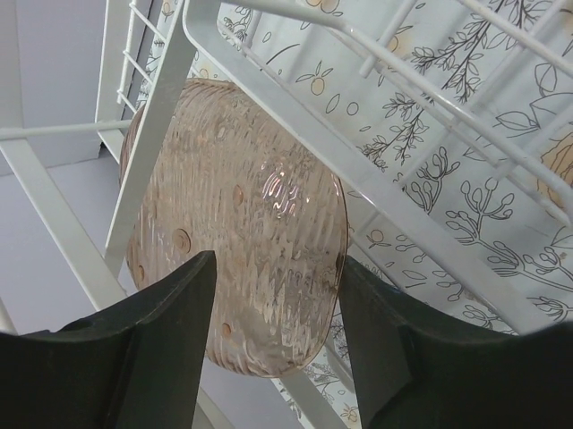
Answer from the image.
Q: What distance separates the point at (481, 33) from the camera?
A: 0.126 m.
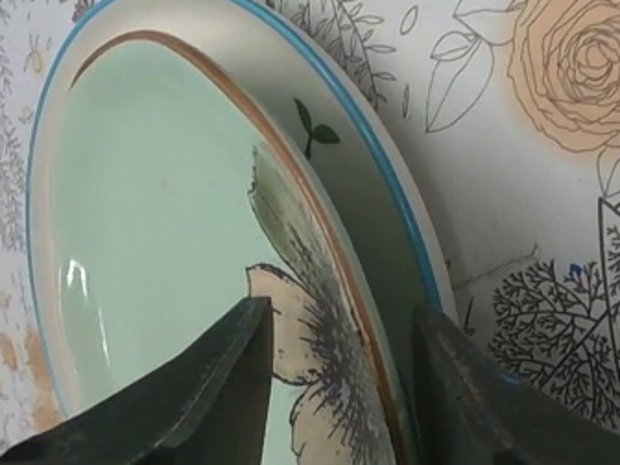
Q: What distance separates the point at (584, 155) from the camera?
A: 0.145 m.
